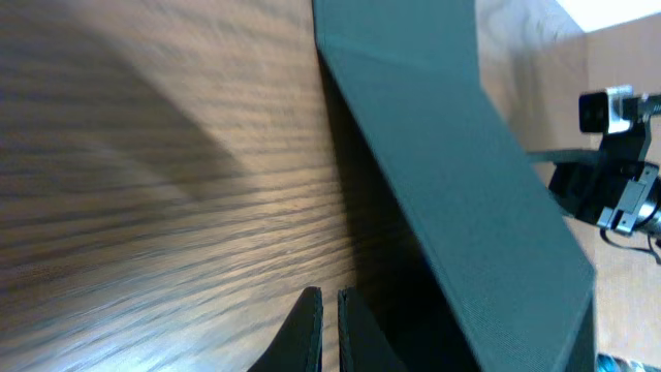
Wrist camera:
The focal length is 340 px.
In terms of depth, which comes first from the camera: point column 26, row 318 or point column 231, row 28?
point column 26, row 318
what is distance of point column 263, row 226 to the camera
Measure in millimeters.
141
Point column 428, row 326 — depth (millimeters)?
219
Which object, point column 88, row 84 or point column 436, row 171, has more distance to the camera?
point column 436, row 171
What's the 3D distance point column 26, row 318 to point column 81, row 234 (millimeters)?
24
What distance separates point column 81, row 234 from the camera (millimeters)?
96
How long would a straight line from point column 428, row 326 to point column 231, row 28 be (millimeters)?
205
